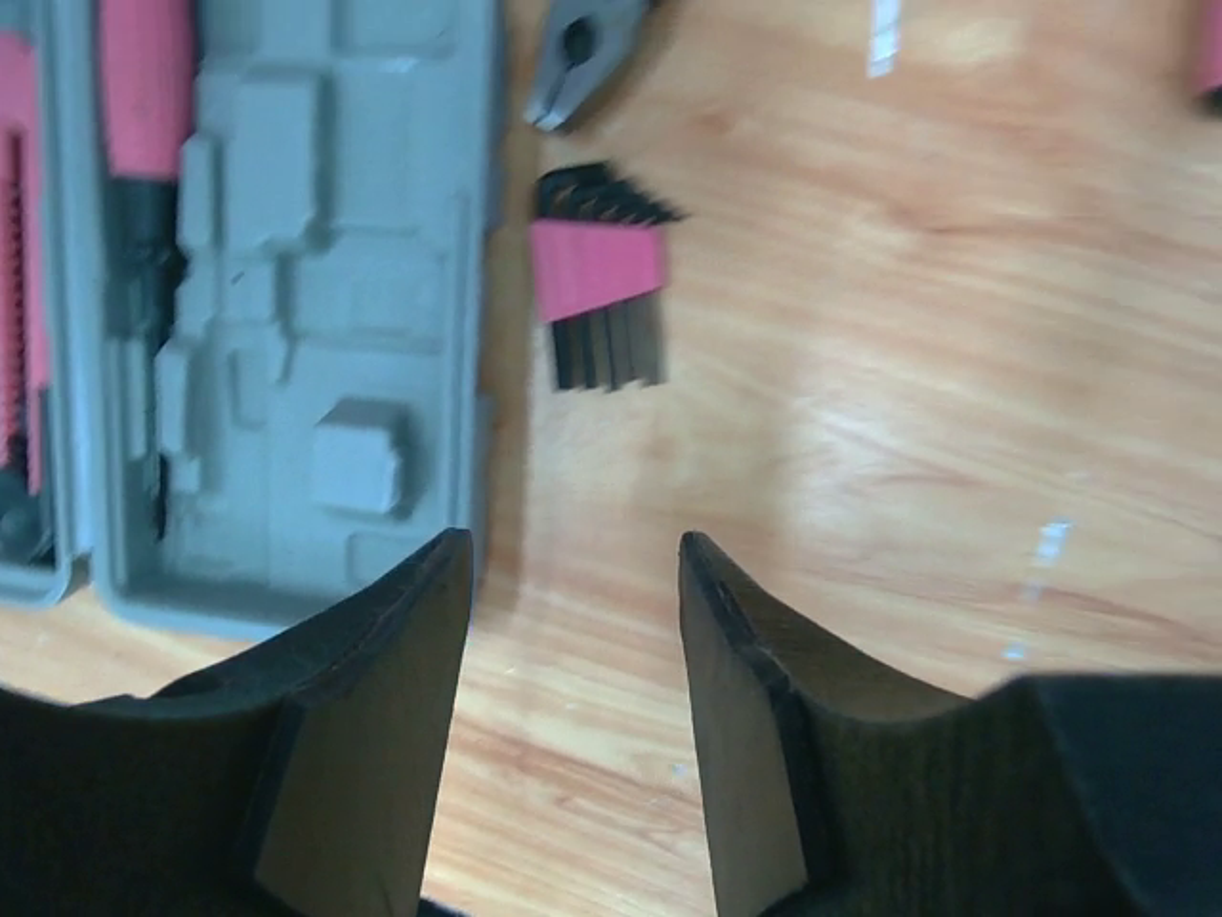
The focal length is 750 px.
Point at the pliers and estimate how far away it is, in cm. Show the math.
Location: (592, 37)
Endpoints: (544, 34), (614, 72)
Apparent size = sqrt((614 - 544)^2 + (72 - 34)^2) = 80 px
Real size: about 2.0 cm
Depth = focal length * real size / apparent size = 750 * 2.0 / 80 = 18.8 cm
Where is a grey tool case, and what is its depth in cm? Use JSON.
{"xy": [325, 419], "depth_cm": 21.3}
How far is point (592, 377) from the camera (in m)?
0.211
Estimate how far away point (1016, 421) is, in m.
0.195
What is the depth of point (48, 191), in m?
0.213
